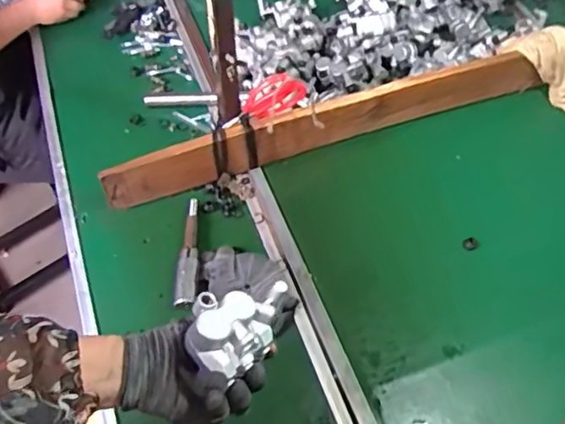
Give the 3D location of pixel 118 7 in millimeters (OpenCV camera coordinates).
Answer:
(-331, -413, 1161)

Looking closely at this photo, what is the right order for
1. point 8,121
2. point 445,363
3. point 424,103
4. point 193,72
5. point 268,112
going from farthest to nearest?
point 8,121
point 193,72
point 424,103
point 268,112
point 445,363

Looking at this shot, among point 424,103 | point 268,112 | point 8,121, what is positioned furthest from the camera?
point 8,121

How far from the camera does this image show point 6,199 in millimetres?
1765

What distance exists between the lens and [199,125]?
0.966 metres

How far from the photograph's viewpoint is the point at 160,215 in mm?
852

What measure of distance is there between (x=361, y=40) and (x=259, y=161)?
32.0cm

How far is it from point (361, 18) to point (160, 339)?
0.753 m

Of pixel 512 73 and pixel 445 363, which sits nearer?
pixel 445 363

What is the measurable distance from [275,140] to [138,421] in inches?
16.99

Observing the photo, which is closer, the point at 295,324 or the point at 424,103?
the point at 295,324

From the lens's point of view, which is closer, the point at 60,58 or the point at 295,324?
the point at 295,324

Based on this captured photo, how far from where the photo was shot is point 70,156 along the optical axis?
0.924m

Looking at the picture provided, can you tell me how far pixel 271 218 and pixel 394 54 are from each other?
0.389 m

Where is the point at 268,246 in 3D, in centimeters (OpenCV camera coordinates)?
(-2.1, 4.9, 82.7)

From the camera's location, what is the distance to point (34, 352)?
454 millimetres

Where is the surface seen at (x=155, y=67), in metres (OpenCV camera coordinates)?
(-0.232, -0.264, 1.054)

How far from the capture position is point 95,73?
1052 mm

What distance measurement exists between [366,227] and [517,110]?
0.341 meters

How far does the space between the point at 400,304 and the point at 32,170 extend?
0.786m

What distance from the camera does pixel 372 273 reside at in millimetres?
871

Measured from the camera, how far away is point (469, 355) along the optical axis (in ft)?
2.428

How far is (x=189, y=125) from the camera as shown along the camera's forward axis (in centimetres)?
96.8
